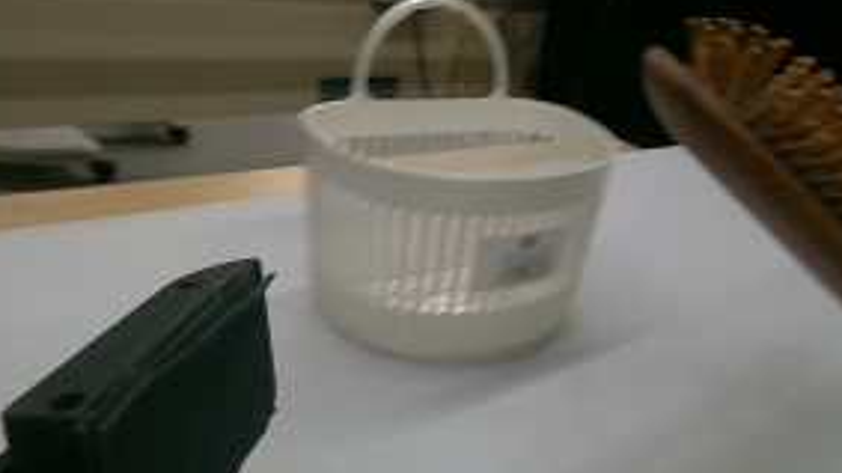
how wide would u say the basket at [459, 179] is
15.9 cm
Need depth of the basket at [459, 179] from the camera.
26.6 cm
